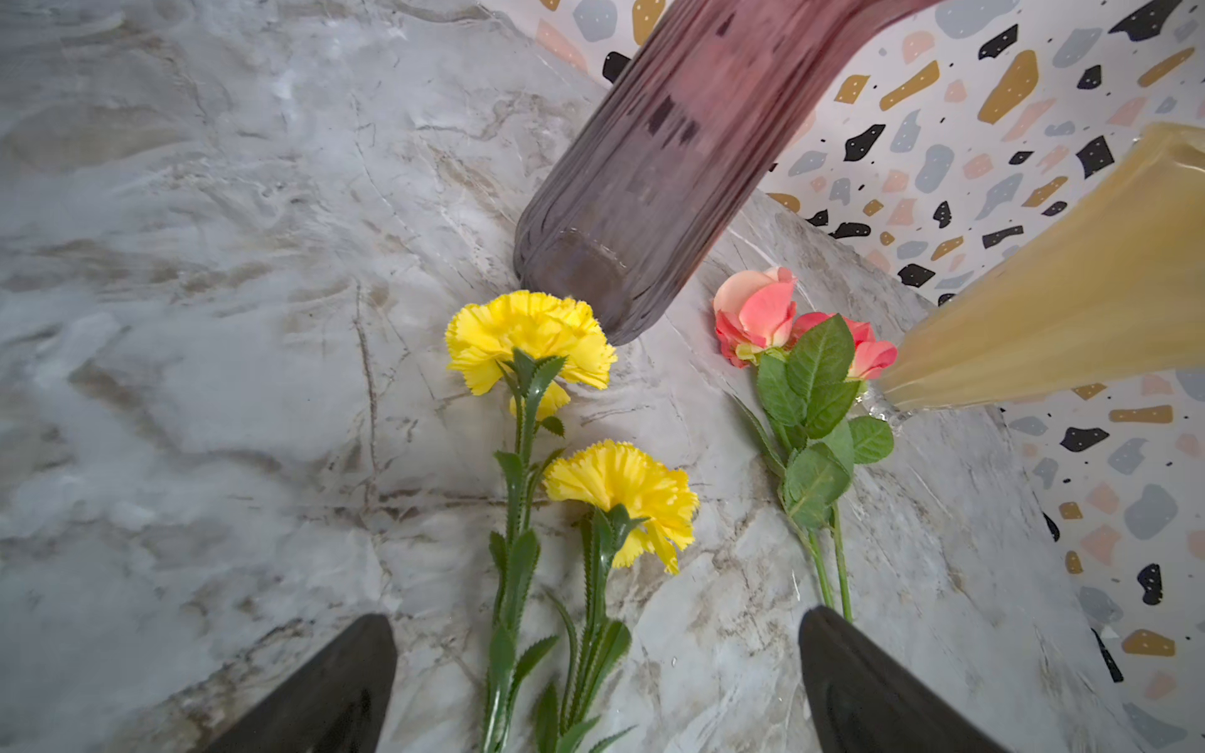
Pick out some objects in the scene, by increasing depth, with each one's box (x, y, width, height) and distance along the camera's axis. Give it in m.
1. purple glass vase: [514, 0, 422, 344]; 0.163 m
2. yellow carnation flower: [446, 291, 170, 122]; 0.186 m
3. yellow carnation flower: [545, 440, 154, 134]; 0.187 m
4. pink rose flower: [713, 267, 83, 101]; 0.296 m
5. pink rose flower: [793, 312, 104, 68]; 0.325 m

